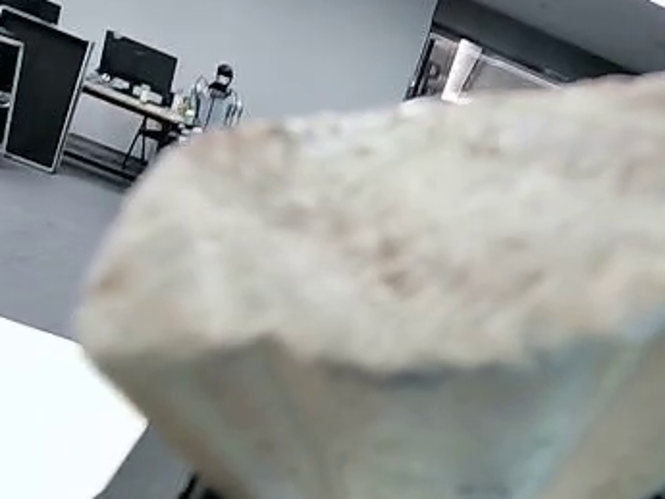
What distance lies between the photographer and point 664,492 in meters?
0.05

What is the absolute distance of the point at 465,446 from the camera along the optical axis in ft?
0.15

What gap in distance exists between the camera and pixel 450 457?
0.151 feet

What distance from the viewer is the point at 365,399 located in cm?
4.4

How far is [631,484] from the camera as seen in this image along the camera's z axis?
0.169 feet

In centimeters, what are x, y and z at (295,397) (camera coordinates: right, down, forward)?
(-0.3, 1.2, 4.6)

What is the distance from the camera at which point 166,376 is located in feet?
0.16

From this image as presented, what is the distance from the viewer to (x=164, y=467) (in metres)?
0.06

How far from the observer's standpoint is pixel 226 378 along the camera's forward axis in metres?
0.05

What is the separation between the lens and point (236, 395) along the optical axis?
4.8cm
